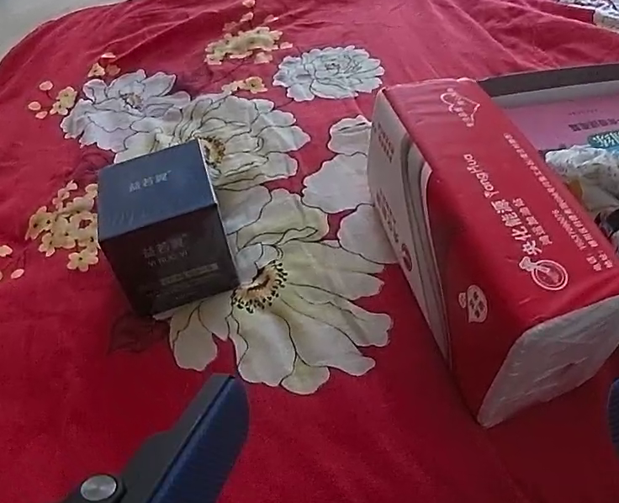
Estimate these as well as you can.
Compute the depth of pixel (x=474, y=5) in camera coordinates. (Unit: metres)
0.548m

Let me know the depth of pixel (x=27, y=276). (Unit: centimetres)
34.5cm

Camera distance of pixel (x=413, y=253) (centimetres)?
27.1cm

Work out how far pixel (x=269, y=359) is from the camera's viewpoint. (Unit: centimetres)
28.4cm

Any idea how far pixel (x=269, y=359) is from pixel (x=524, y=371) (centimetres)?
14.0cm

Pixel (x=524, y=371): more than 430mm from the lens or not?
No

